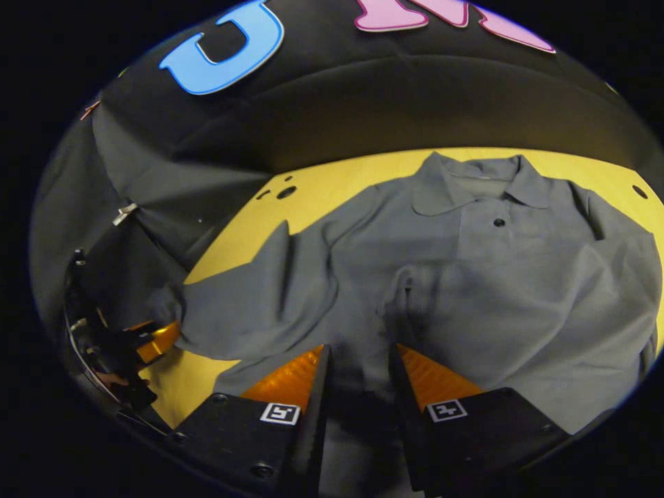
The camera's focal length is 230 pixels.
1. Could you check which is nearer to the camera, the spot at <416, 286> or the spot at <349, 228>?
spot at <416, 286>
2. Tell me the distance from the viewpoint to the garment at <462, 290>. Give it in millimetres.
170
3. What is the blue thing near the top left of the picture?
It's a large blue letter, only partly in view, on the black backdrop.
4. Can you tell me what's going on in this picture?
A grey collared shirt lies partly folded on a yellowish board in front of black fabric with colorful letters, with black and orange gripper jaws at the bottom of the view.
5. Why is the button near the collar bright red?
It isn't red; it's black.
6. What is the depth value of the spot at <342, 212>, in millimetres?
328
